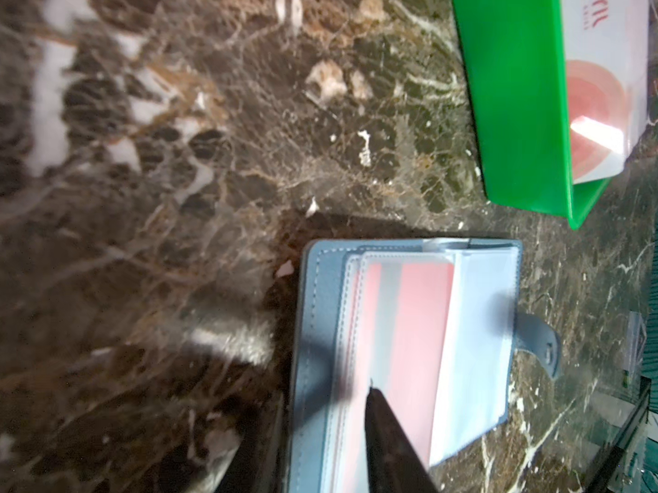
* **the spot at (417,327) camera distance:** 125 millimeters
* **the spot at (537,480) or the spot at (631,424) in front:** The spot at (537,480)
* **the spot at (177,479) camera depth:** 85 millimeters
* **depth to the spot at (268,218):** 91 millimeters
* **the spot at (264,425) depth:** 80 millimeters
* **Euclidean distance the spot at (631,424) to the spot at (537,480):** 358 millimeters
